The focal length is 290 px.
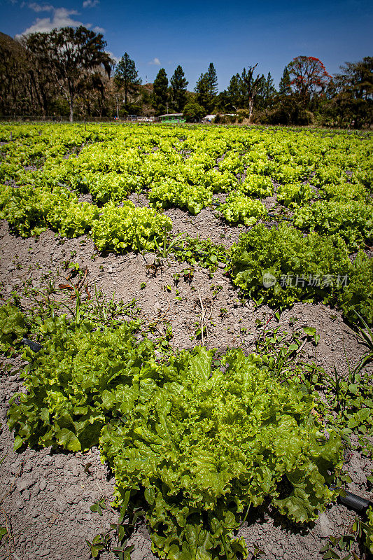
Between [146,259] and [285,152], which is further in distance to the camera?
[285,152]

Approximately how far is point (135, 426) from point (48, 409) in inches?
40.3

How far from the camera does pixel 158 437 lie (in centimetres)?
262

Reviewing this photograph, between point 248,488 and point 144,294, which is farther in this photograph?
point 144,294

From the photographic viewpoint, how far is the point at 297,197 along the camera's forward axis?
7477 millimetres

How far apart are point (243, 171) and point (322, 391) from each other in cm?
706

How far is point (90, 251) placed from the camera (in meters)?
5.96

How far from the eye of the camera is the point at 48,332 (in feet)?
13.2

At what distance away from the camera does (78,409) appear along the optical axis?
290 centimetres

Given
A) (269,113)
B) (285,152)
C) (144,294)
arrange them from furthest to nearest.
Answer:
(269,113) → (285,152) → (144,294)

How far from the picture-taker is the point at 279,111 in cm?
3878

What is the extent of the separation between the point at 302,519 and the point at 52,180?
911 centimetres

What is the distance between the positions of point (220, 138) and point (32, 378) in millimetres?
14232

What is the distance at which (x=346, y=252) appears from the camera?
482 cm

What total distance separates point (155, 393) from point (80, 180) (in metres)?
6.96

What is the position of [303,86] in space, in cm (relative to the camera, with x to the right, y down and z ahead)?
(1604, -2656, 4034)

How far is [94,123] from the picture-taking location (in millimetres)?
29500

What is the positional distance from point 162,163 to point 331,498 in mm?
8193

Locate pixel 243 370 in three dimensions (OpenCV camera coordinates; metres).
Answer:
(0.59, 0.94, 3.04)

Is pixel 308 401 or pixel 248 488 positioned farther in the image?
pixel 308 401

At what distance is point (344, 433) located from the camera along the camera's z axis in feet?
10.6

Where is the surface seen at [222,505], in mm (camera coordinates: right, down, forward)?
(302, 1902, 2484)

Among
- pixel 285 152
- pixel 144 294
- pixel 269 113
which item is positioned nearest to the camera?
pixel 144 294
